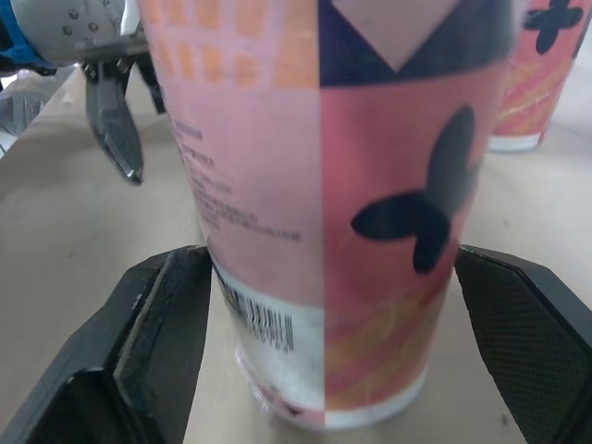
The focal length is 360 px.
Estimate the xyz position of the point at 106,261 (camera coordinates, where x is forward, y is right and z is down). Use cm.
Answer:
(15.7, -8.3, 1.6)

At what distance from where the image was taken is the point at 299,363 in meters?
0.080

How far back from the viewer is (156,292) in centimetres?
6.7

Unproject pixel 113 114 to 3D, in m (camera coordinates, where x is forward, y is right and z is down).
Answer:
(0.148, -0.076, -0.045)

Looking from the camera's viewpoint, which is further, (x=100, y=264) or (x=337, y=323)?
(x=100, y=264)

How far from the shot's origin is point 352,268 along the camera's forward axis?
6.3 cm

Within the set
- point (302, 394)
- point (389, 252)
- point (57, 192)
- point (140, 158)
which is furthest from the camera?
point (57, 192)

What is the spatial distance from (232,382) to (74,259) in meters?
0.098

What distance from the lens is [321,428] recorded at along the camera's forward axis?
3.84 inches

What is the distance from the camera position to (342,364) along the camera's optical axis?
0.079 m

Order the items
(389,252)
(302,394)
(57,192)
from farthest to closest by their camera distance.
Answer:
(57,192) → (302,394) → (389,252)

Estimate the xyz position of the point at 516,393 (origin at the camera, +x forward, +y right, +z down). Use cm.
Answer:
(7.3, 4.5, 3.5)

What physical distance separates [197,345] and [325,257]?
0.128 ft

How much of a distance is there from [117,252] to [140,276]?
10.2 centimetres

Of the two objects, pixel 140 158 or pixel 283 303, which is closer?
pixel 283 303

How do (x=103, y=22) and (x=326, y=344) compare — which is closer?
(x=326, y=344)

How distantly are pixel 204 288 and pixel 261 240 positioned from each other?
31 mm

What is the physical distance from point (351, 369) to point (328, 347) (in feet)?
0.033

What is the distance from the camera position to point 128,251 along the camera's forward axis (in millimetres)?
162

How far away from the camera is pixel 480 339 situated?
85 millimetres

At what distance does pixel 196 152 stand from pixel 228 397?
3.07 inches

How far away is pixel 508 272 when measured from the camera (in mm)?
74

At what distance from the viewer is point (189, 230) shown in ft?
0.563
